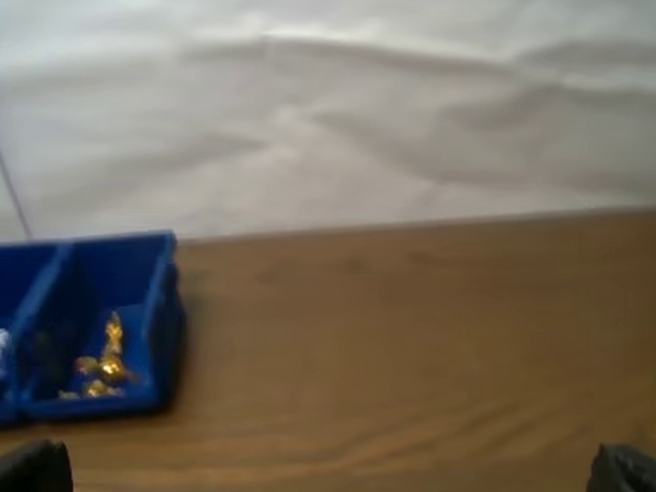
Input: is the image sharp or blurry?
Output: It's blurry, with soft edges throughout.
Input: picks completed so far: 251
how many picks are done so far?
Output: 251 picks
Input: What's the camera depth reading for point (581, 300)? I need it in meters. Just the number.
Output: 0.534
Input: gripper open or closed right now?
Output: Open, fingers wide apart
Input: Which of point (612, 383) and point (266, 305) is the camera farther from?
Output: point (266, 305)
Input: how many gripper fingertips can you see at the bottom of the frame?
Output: There are two, one in each bottom corner.
